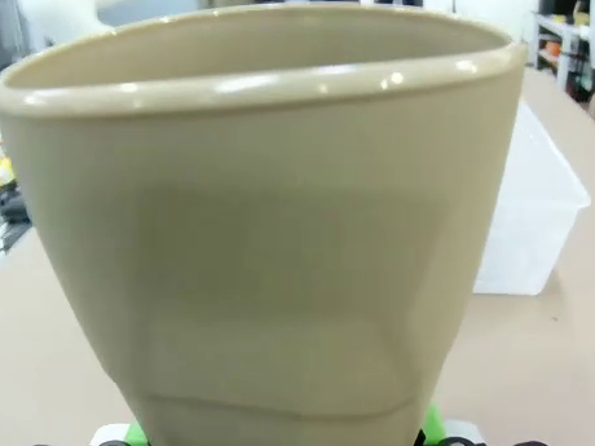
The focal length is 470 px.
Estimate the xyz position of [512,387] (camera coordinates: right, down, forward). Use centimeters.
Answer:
(11.2, 8.3, 21.5)

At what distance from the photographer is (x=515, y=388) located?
214mm

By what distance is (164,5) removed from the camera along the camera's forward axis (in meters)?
3.553

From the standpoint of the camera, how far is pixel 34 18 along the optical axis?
60.1 cm

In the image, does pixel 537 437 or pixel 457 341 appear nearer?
pixel 537 437

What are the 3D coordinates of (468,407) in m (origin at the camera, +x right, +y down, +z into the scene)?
(0.085, 0.090, 0.209)

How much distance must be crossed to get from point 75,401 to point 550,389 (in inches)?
9.94

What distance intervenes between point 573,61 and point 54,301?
281.5cm

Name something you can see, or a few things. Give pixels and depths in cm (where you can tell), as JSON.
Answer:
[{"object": "cup", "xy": [267, 239]}, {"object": "basket", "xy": [533, 210], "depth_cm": 22.6}]

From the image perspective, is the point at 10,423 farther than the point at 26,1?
No

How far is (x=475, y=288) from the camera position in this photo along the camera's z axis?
27.6 centimetres

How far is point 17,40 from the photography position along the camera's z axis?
9.372 feet

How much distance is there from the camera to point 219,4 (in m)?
3.488

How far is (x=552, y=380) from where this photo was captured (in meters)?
0.215

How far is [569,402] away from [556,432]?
2.2 cm

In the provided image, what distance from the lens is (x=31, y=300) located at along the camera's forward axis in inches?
11.54

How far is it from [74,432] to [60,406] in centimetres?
2.1

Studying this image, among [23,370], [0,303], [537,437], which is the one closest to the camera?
[537,437]
